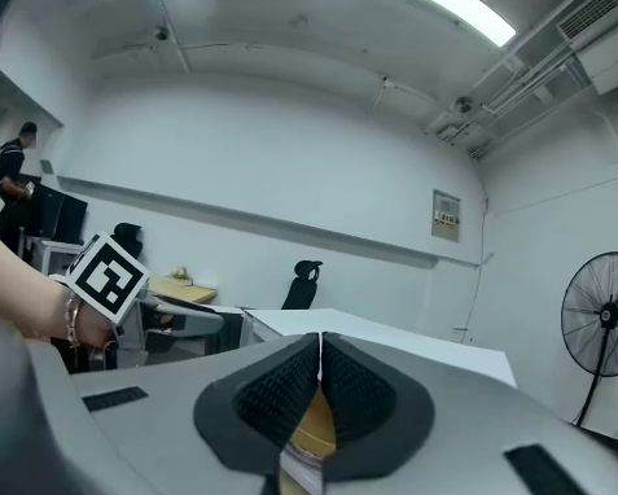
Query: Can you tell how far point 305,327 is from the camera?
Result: around 1.1 ft
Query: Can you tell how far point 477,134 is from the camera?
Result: around 5.7 ft
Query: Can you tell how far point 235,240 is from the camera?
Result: around 5.9 ft
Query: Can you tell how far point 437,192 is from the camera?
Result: around 6.4 ft
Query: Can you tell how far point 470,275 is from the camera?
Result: around 6.5 ft
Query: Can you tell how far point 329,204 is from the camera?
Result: around 5.9 ft
